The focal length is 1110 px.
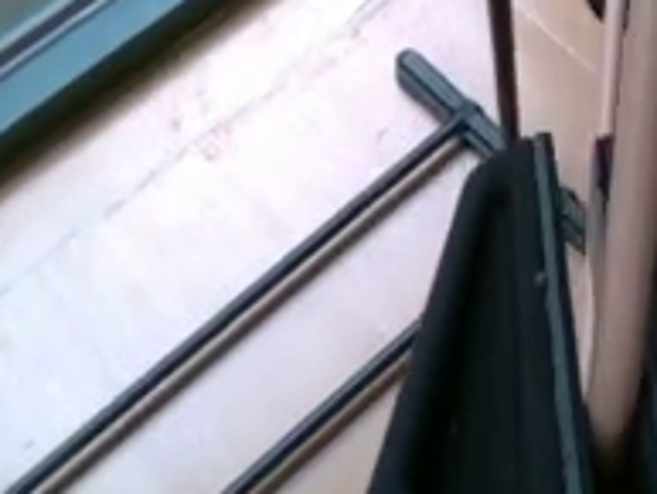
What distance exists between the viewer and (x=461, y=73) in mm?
1381

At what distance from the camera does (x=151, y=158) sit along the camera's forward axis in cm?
140.0

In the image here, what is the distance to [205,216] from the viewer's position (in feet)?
4.438

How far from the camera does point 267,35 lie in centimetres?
144.7

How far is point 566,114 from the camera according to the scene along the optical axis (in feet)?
4.398

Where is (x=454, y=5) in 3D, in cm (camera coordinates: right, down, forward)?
(16.7, -31.3, 142.3)

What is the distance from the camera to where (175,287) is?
1321 millimetres

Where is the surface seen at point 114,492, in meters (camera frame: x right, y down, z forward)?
(-0.222, 0.262, 1.234)

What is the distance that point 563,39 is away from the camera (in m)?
1.391

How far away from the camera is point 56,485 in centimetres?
124.8

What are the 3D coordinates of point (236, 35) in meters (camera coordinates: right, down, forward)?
(-0.111, -0.272, 1.455)

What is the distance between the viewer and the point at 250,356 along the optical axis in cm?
127.2
